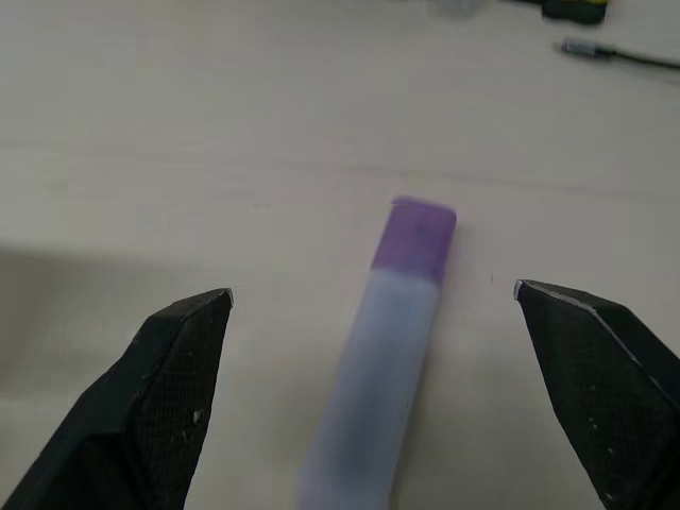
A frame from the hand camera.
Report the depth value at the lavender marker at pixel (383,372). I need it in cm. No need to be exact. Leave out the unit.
13
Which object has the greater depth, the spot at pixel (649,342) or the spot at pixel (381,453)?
spot at pixel (381,453)
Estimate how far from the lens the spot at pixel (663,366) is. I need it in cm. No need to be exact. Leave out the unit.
6
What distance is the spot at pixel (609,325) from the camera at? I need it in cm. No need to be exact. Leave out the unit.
7
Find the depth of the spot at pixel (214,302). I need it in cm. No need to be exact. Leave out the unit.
9
